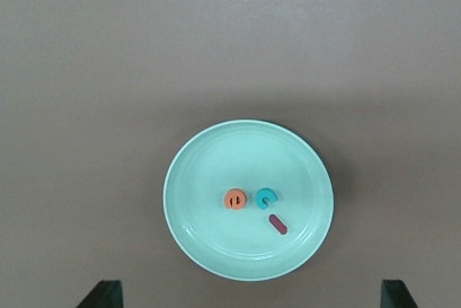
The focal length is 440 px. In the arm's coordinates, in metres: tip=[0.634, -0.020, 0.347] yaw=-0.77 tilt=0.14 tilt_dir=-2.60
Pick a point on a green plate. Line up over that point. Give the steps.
Green plate: pixel (248, 156)
Where the gripper would land: (282, 111)
Gap right in the picture ≈ -0.040 m
Gap up in the picture ≈ -0.052 m
Picture right, in the arm's axes = (cos(yaw), sin(yaw)) = (cos(-0.77), sin(-0.77)) = (0.718, -0.696)
Picture up, in the arm's axes = (-sin(yaw), cos(yaw)) = (0.696, 0.718)
Move = gap right × picture right + gap up × picture up = -0.040 × (0.718, -0.696) + (-0.052) × (0.696, 0.718) = (-0.065, -0.009) m
Target = tip + move = (0.634, -0.020) + (-0.065, -0.009) = (0.569, -0.029) m
Length of the move = √((-0.065)² + (-0.009)²) = 0.066 m
Already lined up (within 0.02 m)? 0.066 ≥ 0.02, so no
